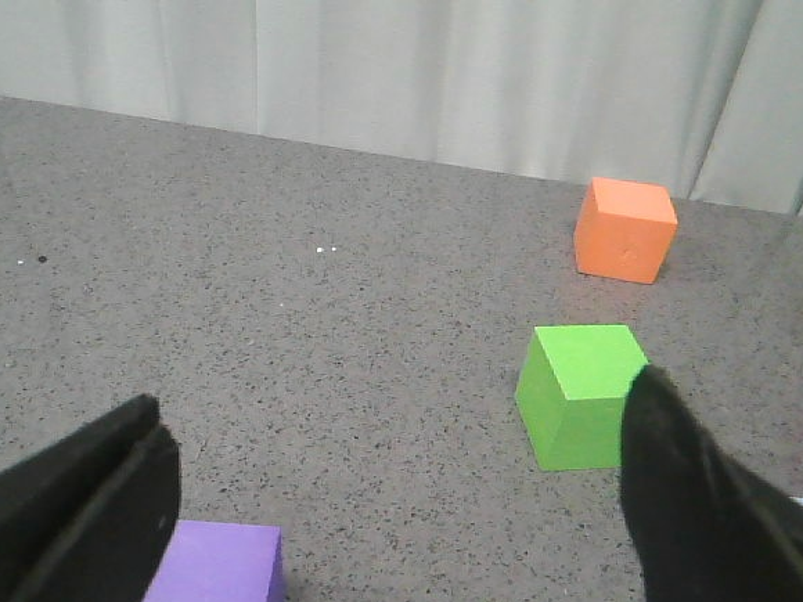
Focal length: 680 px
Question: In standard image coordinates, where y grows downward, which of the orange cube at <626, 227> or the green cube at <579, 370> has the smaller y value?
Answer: The orange cube.

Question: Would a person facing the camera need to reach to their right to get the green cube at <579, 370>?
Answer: No.

